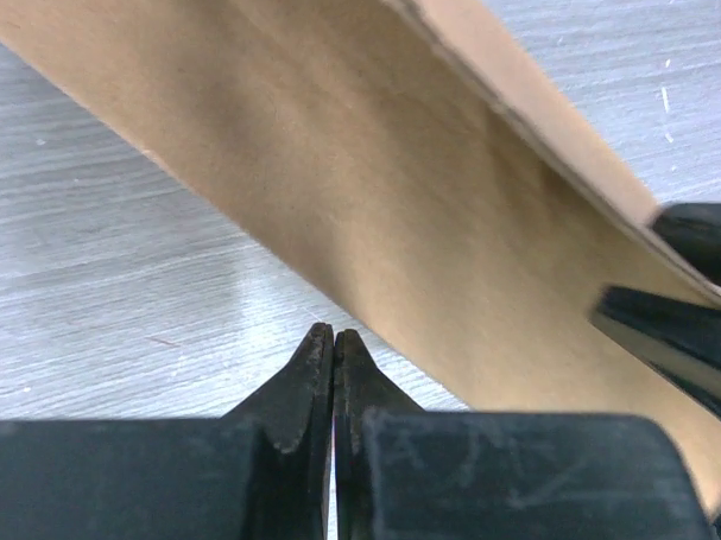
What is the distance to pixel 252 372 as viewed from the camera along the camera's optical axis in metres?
0.276

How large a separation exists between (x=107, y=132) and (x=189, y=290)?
0.086 metres

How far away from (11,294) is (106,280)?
4.2 cm

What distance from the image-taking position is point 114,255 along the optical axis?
0.247m

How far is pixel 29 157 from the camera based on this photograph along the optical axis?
9.07 inches

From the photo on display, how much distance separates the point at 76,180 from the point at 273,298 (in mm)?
113

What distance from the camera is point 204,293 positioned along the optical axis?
264 mm

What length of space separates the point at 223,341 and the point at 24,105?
0.146m

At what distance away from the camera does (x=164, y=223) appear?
0.254 meters

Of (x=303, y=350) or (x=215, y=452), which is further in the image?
(x=303, y=350)

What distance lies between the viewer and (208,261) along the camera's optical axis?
0.264 m

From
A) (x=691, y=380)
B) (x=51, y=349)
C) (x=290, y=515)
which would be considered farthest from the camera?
(x=51, y=349)

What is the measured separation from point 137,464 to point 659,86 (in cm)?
42.6

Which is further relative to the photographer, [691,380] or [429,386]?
[429,386]

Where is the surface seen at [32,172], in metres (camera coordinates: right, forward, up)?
(-0.153, 0.231, 0.045)

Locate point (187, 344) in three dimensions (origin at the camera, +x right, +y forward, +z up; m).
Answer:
(-0.090, 0.262, -0.039)

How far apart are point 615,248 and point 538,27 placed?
27.7 cm

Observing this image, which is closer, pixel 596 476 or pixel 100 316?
pixel 596 476

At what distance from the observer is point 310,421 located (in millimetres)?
79

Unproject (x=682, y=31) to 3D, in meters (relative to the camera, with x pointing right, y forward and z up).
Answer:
(0.226, 0.369, 0.168)

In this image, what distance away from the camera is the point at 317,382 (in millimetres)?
98

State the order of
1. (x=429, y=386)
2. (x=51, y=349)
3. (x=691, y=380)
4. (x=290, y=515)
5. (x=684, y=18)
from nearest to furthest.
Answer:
1. (x=290, y=515)
2. (x=691, y=380)
3. (x=51, y=349)
4. (x=429, y=386)
5. (x=684, y=18)

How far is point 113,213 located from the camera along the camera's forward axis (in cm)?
24.5
